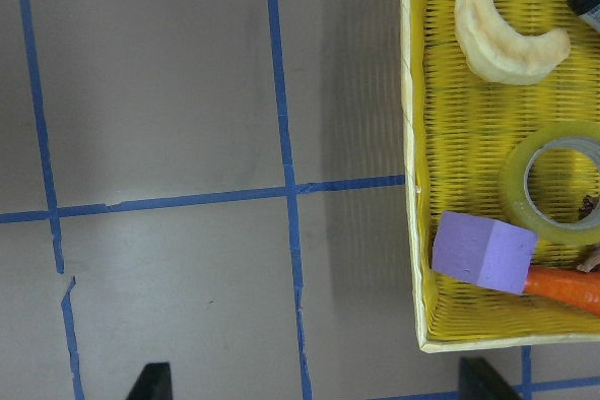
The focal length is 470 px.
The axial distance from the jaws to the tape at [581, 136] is 0.27 meters.
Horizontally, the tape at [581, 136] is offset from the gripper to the right.
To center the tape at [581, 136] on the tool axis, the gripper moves 0.26 meters to the right and 0.09 meters up.
